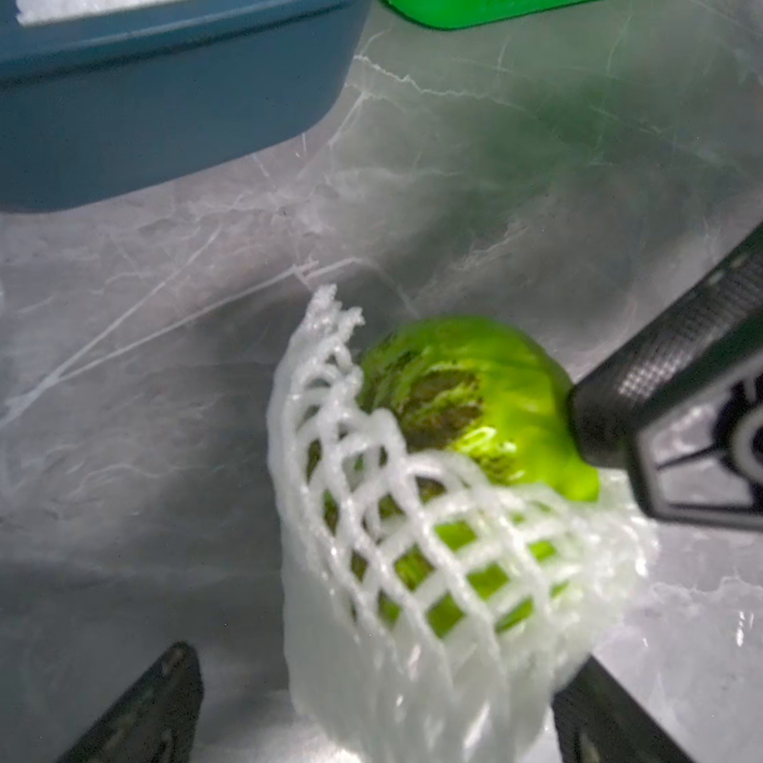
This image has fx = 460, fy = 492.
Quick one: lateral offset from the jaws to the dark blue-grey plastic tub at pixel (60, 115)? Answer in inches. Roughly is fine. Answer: 3 inches to the left.
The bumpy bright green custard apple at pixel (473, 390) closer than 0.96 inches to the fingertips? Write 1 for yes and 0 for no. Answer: 0
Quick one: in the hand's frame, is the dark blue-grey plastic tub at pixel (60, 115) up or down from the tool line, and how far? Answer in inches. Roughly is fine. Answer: 4 inches up.
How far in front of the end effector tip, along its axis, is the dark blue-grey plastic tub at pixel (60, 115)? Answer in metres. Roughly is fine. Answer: 0.06 metres.
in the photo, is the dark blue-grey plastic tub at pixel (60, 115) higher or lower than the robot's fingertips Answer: Higher.
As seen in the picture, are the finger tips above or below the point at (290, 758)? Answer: Above.
